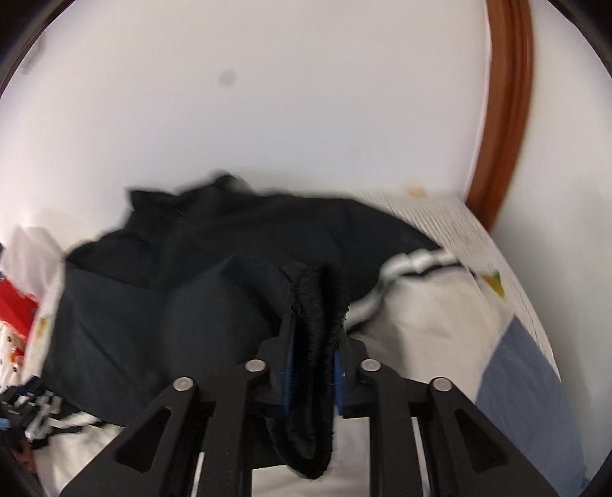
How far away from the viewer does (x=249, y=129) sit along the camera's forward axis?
279 millimetres

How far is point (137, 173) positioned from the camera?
291 millimetres

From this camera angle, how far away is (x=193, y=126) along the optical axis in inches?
10.27

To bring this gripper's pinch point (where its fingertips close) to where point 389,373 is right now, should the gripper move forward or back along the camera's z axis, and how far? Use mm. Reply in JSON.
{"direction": "back", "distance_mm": 57}

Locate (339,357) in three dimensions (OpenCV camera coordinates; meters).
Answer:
(0.011, 0.038, 0.087)

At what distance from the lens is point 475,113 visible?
25.8 cm

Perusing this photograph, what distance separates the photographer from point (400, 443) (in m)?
0.04

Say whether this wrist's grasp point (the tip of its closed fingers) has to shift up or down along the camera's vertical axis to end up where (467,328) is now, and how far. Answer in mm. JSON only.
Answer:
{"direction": "down", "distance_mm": 32}

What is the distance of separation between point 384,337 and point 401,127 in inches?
11.28

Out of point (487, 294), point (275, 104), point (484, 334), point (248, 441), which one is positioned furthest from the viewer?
point (275, 104)

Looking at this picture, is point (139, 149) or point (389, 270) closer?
point (389, 270)

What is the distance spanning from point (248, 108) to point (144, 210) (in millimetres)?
225

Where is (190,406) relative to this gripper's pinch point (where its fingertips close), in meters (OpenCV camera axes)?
(-0.037, 0.008, -0.074)

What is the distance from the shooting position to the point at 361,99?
259 mm

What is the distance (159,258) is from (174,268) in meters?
0.04

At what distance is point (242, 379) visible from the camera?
69 millimetres

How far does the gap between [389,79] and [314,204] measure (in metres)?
0.21

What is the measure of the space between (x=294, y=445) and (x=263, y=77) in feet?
1.16

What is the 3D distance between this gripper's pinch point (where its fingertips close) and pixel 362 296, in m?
0.11

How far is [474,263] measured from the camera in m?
0.26

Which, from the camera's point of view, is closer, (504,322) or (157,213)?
(504,322)

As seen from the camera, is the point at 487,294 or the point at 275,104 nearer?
the point at 487,294

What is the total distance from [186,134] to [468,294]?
406mm

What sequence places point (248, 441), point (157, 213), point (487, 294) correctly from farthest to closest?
point (157, 213), point (487, 294), point (248, 441)

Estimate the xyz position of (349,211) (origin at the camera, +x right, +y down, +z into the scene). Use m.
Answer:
(0.049, -0.062, 0.294)

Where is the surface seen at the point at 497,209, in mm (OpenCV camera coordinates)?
(342, -94, 329)

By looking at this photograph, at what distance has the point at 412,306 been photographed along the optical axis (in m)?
0.20
